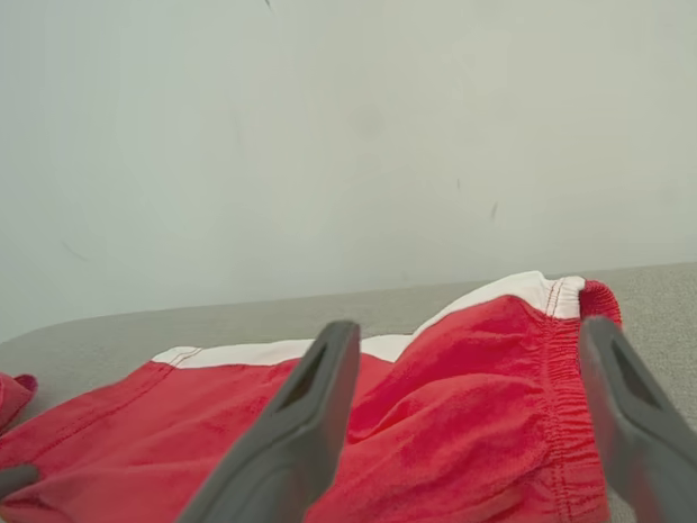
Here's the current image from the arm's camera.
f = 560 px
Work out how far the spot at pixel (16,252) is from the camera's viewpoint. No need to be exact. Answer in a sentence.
The depth of the spot at pixel (16,252) is 84 centimeters.
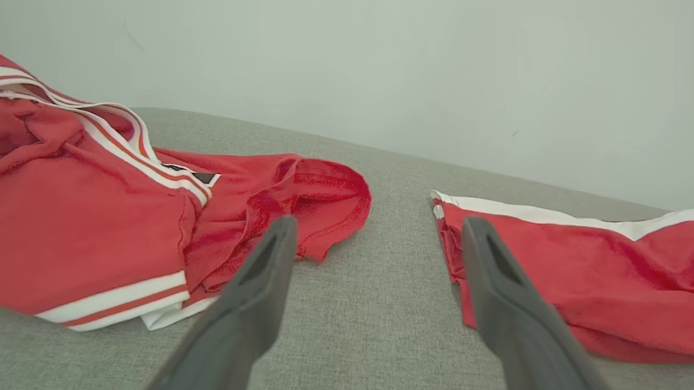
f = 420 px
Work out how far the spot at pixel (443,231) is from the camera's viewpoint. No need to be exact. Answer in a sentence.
The depth of the spot at pixel (443,231) is 31 centimeters.
